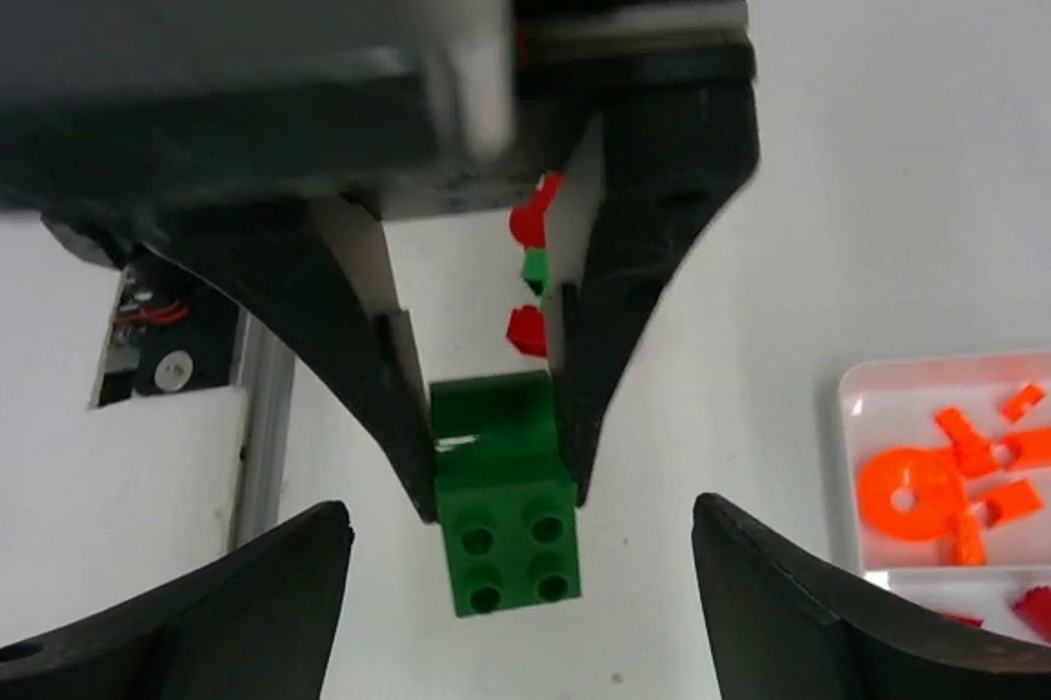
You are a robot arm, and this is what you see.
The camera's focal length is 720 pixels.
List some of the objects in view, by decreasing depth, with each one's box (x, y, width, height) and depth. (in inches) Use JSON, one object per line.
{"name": "orange toy brick", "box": [935, 407, 67, 71], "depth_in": 13.8}
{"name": "orange toy brick", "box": [1000, 384, 46, 40], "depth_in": 13.8}
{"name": "orange plastic ring", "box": [858, 447, 108, 95], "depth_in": 13.6}
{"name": "orange toy brick", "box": [978, 480, 66, 47], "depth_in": 13.1}
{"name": "orange toy brick", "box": [953, 511, 34, 56], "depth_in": 12.7}

